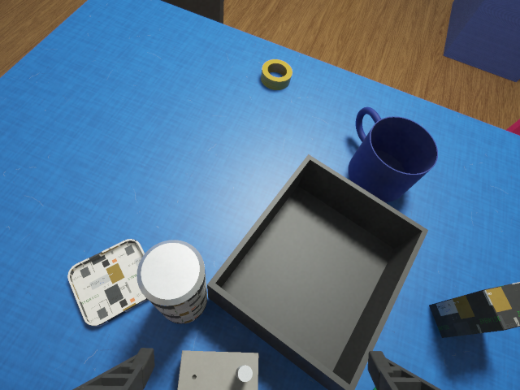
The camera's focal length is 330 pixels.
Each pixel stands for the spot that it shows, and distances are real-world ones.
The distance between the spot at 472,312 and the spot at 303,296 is 17.6cm.
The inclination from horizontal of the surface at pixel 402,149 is 90°.
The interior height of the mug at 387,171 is 7.5cm.
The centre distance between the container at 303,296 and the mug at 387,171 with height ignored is 18.7cm.
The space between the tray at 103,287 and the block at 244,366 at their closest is 7.0cm.
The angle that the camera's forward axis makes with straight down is 28°.
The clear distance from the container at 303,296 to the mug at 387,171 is 4.4cm.
